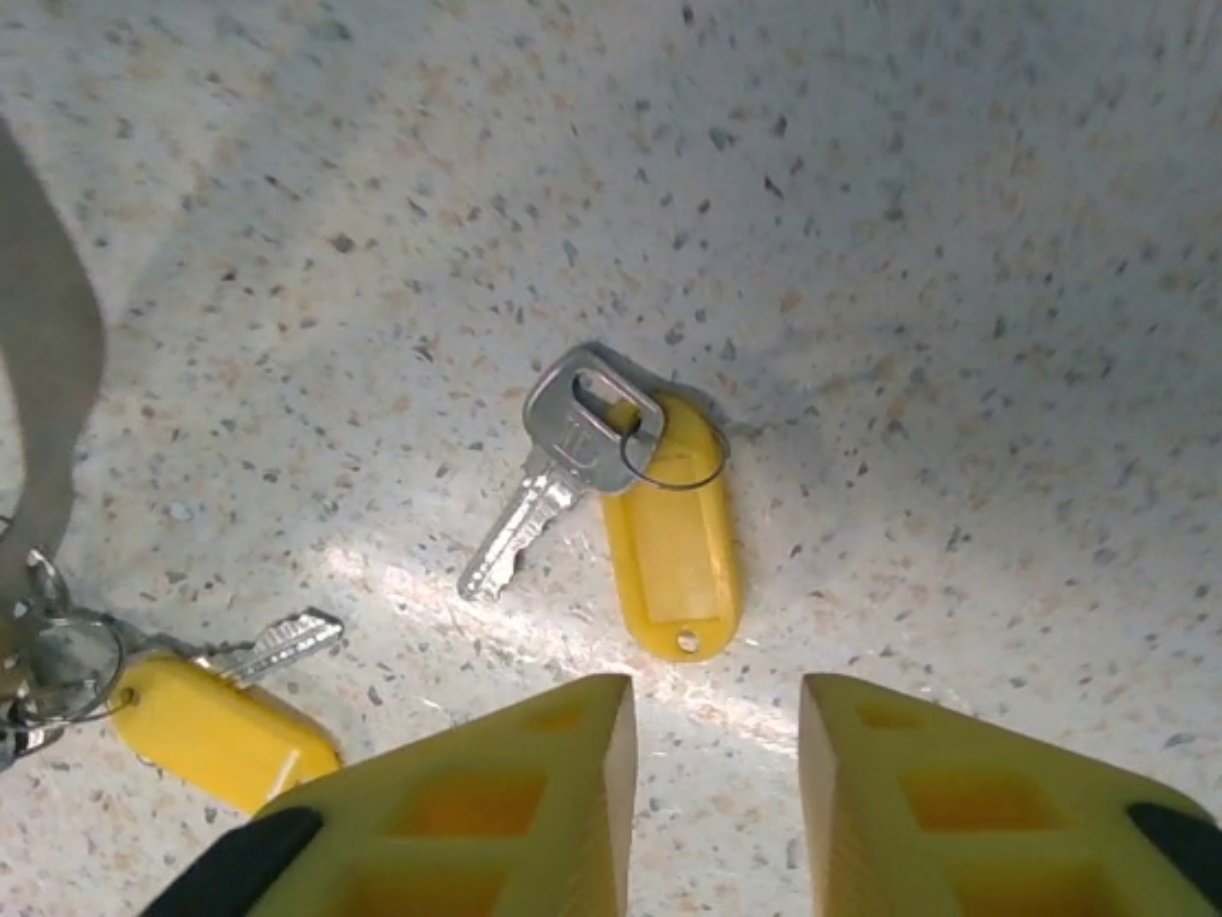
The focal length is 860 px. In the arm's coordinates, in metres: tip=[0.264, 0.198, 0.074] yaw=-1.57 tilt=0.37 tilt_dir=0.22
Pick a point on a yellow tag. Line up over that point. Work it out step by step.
Yellow tag: pixel (235, 742)
Spot straight below the gripper: (744, 565)
Gap right in the image ≈ -0.100 m
Gap up in the image ≈ -0.038 m
Image right, in the arm's axes = (cos(yaw), sin(yaw)) = (cos(-1.57), sin(-1.57)) = (0.001, -1.000)
Image up, in the arm's axes = (-sin(yaw), cos(yaw)) = (1.000, 0.001)
Move = gap right · image right + gap up · image up = -0.100 · (0.001, -1.000) + (-0.038) · (1.000, 0.001) = (-0.038, 0.100) m
New position = tip + move = (0.264, 0.198) + (-0.038, 0.100) = (0.226, 0.298) m
Length of the move = √((-0.038)² + 0.100²) = 0.107 m
Lined up already (within 0.02 m)? 0.107 ≥ 0.02, so no
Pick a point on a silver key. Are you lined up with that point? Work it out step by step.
Silver key: pixel (578, 450)
Spot straight below the gripper: (744, 565)
Gap right in the image ≈ -0.030 m
Gap up in the image ≈ 0.020 m
Image right, in the arm's axes = (cos(yaw), sin(yaw)) = (cos(-1.57), sin(-1.57)) = (0.001, -1.000)
Image up, in the arm's axes = (-sin(yaw), cos(yaw)) = (1.000, 0.001)
Move = gap right · image right + gap up · image up = -0.030 · (0.001, -1.000) + 0.020 · (1.000, 0.001) = (0.020, 0.030) m
New position = tip + move = (0.264, 0.198) + (0.020, 0.030) = (0.284, 0.228) m
Length of the move = √(0.020² + 0.030²) = 0.036 m
Lined up (within 0.02 m)? 0.036 ≥ 0.02, so no
